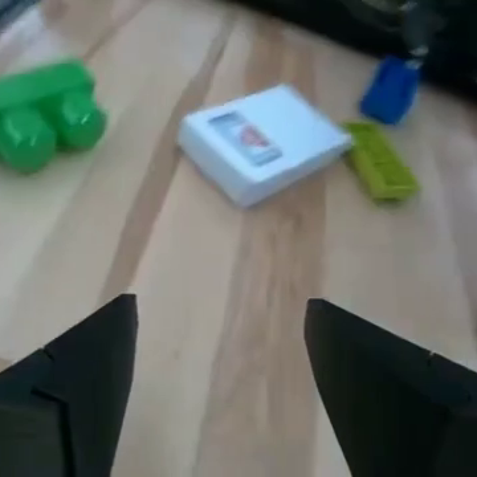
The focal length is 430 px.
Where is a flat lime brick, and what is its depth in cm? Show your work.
Pixel: (380, 158)
Edges: (348, 121), (401, 201)
Span in pixels = √((401 - 348)² + (201 - 121)²) = 96 px
Actual span ≈ 6.7 cm
Distance from the camera = focal length × actual span / span in pixels = 430 × 6.7 / 96 = 30.0 cm
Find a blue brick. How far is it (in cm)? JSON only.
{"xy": [391, 86], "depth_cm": 33.0}
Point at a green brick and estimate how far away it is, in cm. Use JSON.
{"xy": [33, 113], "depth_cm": 20.7}
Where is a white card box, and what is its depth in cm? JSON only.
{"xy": [263, 141], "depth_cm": 25.0}
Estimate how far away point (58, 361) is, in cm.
7.0
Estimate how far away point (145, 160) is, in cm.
24.4
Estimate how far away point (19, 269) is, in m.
0.183
